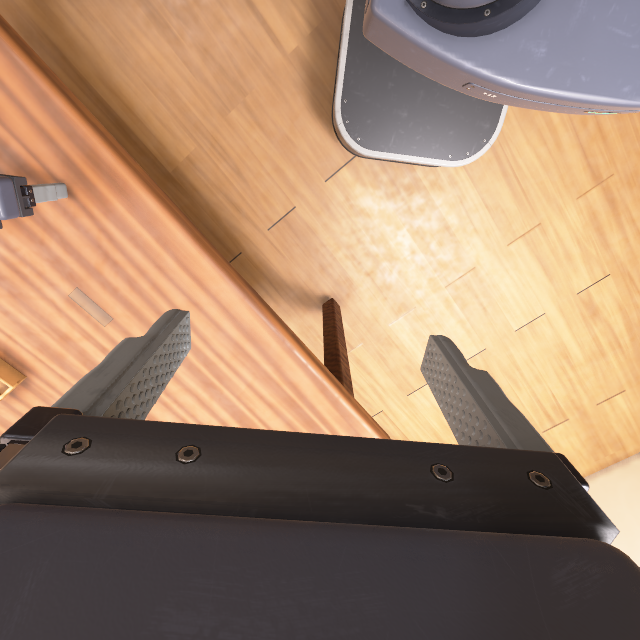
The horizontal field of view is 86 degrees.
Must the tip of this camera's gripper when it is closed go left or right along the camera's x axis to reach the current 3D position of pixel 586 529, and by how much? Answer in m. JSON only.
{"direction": "right", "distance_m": 0.052}

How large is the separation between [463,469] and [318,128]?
4.293 feet

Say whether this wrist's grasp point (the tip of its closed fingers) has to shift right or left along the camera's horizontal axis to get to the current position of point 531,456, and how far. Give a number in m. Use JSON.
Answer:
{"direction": "right", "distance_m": 0.052}

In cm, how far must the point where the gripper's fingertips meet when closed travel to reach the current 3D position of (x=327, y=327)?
105.6

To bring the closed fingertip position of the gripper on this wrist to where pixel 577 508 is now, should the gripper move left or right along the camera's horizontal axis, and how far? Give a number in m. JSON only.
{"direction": "right", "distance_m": 0.054}

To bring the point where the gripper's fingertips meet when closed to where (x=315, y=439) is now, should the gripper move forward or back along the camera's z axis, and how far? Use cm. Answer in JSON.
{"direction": "back", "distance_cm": 9.0}

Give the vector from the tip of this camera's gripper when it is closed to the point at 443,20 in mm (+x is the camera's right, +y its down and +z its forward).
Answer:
(118, -286, 153)

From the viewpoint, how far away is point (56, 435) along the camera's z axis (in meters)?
0.067

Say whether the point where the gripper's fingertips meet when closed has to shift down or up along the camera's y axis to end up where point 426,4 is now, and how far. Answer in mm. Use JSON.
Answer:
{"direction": "up", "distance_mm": 300}

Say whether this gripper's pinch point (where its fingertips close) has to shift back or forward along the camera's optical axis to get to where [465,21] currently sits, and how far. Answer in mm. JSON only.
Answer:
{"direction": "forward", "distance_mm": 148}

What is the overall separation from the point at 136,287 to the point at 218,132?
0.849 metres

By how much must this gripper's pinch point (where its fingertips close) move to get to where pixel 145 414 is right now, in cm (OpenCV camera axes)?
(-5.5, 2.2, -4.7)

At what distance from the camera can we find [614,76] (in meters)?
0.356

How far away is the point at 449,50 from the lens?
346 millimetres

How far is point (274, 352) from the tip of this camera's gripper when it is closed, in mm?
478

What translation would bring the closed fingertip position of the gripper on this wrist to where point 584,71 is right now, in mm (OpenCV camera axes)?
(277, -266, 190)

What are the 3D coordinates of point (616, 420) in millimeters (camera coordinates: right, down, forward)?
(1490, 505, 1729)

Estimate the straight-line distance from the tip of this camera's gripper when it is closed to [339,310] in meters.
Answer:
1.228

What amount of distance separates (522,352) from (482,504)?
5.722 feet

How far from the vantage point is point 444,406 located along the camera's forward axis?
0.453 feet
